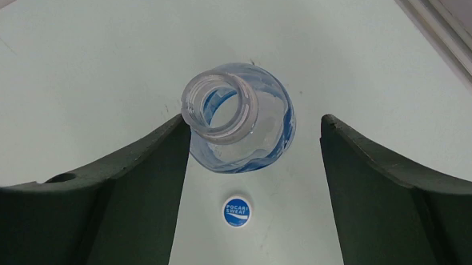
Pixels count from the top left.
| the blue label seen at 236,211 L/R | left |
